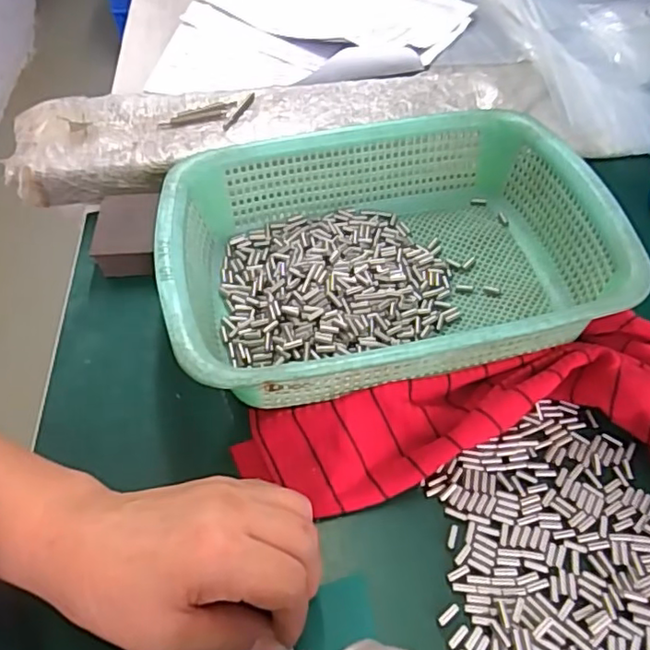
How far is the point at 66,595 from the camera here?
0.278 metres

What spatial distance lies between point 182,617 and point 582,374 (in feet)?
0.887

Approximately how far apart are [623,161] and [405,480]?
1.334 feet

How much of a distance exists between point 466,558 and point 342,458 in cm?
8.9

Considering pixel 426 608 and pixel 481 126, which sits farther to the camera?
pixel 481 126

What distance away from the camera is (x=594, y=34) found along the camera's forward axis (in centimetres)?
69.2

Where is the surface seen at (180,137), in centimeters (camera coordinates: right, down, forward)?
(-12.5, -16.2, 52.3)

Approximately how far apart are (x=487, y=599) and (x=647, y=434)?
0.139m

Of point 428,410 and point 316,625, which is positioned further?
point 428,410

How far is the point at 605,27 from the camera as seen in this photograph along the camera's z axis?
0.693m

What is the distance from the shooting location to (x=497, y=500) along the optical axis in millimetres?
360

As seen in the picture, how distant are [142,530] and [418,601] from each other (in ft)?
0.492

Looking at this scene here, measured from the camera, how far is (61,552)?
283mm

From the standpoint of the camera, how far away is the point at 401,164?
0.492 m

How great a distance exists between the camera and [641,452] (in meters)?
0.377

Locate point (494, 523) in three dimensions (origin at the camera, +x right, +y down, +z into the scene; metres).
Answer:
(0.099, 0.115, 0.352)

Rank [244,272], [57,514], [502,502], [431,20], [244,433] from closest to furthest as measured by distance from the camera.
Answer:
[57,514] → [502,502] → [244,433] → [244,272] → [431,20]

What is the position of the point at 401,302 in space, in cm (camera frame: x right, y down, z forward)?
(5.6, -1.6, 43.7)

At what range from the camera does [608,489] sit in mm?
363

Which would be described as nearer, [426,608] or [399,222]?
[426,608]

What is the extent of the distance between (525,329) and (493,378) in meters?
0.055

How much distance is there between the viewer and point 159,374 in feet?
1.370

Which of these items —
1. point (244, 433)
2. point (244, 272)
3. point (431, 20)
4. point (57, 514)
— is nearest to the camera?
point (57, 514)
